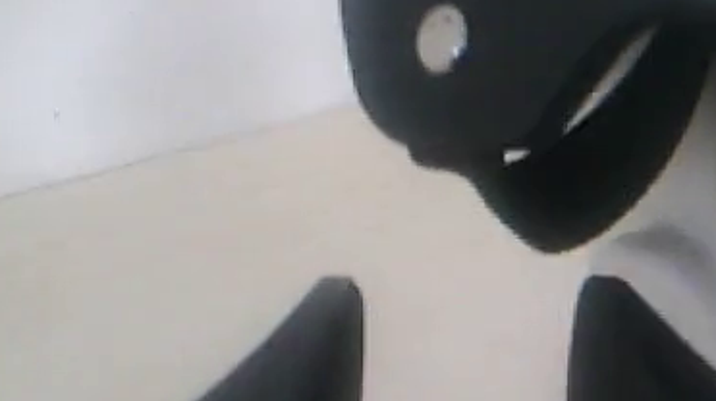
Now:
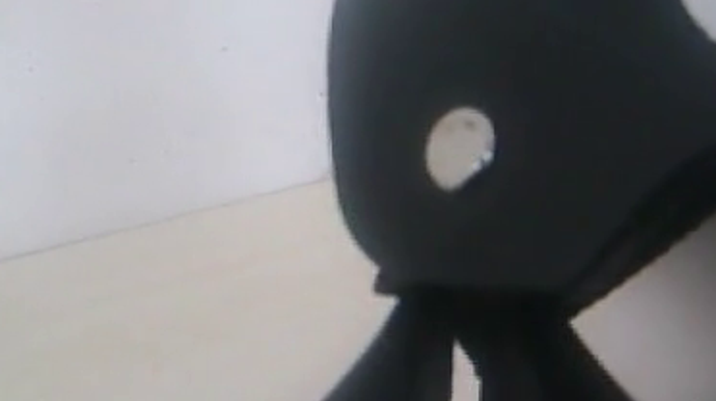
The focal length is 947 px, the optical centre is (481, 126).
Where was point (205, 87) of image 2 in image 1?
[267, 16]
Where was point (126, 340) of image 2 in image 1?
[206, 244]
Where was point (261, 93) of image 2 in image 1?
[318, 21]
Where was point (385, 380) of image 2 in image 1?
on the gripper
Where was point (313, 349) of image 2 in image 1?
[372, 251]
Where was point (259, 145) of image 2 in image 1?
[318, 70]
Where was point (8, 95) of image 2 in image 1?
[92, 26]
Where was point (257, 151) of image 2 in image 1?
[317, 75]
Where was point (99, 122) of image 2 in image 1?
[173, 50]
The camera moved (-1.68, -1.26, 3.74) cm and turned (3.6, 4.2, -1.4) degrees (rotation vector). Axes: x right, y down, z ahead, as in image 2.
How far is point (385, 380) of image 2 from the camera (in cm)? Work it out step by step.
Same point in image 1: it moves with the camera, so can't triangulate
Estimated depth ≈ 8.8 cm
